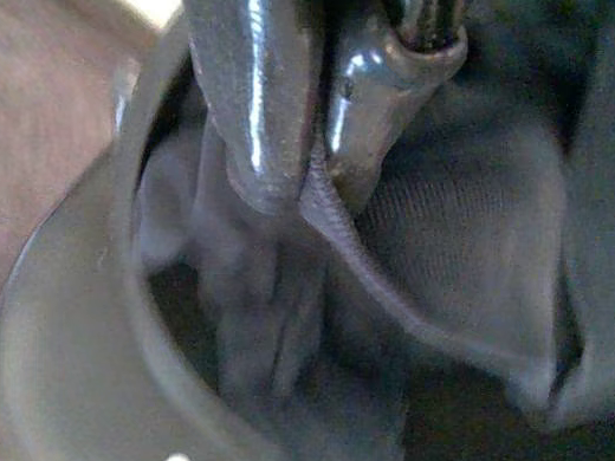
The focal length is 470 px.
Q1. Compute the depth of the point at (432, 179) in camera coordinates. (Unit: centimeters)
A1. 9

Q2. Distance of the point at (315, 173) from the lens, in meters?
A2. 0.08

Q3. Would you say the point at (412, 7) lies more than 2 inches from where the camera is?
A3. Yes

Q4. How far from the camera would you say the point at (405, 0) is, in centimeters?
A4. 6

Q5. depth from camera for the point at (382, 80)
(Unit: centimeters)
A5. 7

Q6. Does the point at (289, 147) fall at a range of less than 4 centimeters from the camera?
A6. No

